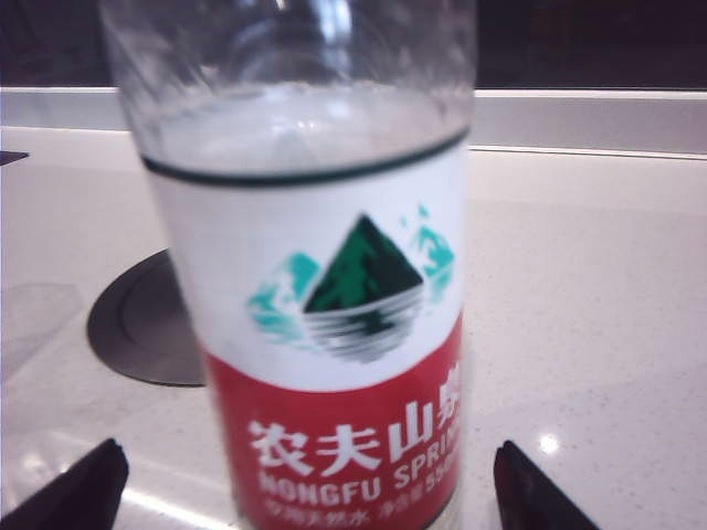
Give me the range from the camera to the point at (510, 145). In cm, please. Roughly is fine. 50 cm.
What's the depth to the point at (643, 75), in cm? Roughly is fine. 46 cm.
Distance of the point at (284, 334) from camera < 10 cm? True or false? True.
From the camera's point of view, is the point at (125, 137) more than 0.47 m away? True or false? True.
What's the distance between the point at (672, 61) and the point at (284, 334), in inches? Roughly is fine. 20 in.
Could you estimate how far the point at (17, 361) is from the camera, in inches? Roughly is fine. 10 in.
